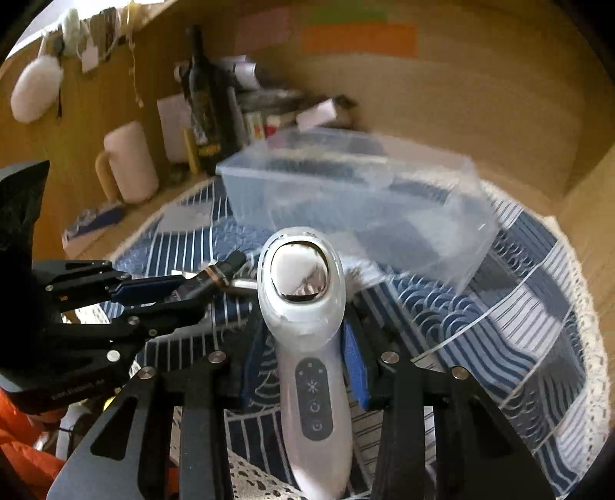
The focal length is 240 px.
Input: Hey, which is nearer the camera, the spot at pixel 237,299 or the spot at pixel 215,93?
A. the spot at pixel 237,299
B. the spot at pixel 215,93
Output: A. the spot at pixel 237,299
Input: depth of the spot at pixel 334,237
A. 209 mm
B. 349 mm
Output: A. 209 mm
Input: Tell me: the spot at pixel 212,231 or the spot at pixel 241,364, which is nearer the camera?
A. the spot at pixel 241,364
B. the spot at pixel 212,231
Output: A. the spot at pixel 241,364
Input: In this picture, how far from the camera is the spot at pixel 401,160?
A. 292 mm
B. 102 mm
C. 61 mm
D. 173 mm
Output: A. 292 mm
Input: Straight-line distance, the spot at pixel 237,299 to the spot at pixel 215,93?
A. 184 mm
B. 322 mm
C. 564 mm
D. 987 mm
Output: B. 322 mm
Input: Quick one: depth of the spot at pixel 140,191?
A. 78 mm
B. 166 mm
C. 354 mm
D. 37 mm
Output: C. 354 mm
